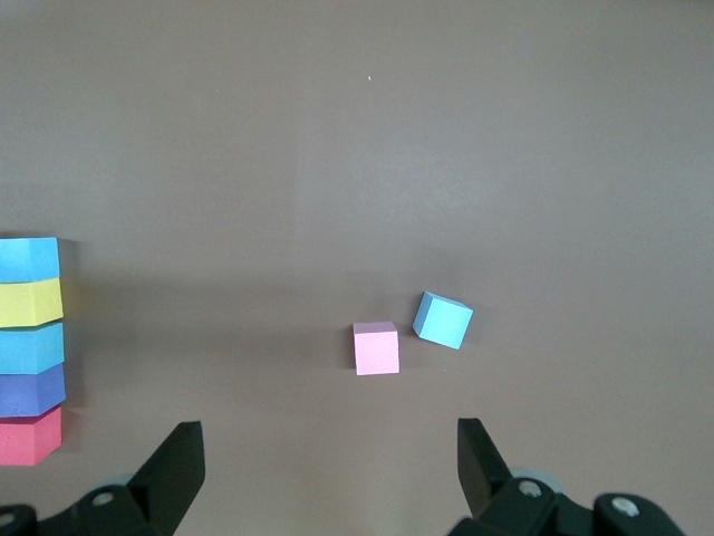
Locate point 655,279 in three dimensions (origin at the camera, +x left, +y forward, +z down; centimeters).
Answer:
(-46.0, 66.5, 1.5)

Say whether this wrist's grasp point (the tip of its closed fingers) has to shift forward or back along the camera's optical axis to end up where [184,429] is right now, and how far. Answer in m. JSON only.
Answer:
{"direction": "back", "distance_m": 0.020}

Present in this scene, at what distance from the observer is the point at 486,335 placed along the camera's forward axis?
0.67 m

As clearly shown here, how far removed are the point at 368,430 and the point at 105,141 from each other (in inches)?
22.96

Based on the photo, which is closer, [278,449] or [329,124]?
[329,124]

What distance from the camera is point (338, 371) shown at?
2.184 ft

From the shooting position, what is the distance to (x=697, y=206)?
2.146ft

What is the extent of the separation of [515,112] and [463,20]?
150 mm

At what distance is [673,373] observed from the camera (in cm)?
68.3

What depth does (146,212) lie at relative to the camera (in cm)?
63.0

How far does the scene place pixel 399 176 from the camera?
2.086 ft

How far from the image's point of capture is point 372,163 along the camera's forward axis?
2.075 feet

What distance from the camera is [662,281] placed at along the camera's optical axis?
2.184 feet

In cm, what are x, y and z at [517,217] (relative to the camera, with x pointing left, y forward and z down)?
(-23.7, 64.8, -7.9)

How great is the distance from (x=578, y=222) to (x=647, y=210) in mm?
109

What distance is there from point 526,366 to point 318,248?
14.65 inches

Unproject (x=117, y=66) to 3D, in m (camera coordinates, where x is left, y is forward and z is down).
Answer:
(0.343, 0.606, -0.288)

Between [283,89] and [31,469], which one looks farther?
[31,469]

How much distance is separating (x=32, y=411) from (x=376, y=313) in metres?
0.50

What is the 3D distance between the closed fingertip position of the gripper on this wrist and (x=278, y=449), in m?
0.57

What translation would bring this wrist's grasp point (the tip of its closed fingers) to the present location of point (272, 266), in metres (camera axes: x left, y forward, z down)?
(0.119, 0.481, -0.065)

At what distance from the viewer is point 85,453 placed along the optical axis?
66.7cm

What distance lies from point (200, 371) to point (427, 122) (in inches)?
19.91

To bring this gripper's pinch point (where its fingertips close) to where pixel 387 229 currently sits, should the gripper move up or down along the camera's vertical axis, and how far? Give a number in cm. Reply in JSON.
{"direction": "up", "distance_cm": 12.0}
